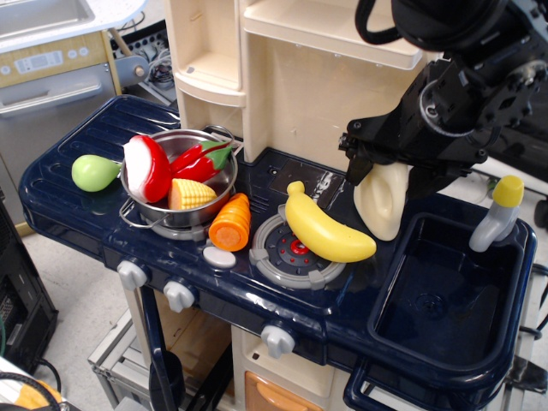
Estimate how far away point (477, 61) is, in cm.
24.1
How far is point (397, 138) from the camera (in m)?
0.361
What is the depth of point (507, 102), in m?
0.288
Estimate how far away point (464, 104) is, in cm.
29.4
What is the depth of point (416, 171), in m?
0.421
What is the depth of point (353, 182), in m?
0.407
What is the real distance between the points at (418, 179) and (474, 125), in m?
0.113
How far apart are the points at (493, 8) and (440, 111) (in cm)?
12.5
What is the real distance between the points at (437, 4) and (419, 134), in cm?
15.4
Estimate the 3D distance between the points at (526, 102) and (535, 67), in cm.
3.7
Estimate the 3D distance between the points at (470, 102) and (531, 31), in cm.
6.9
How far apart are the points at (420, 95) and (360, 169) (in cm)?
7.8
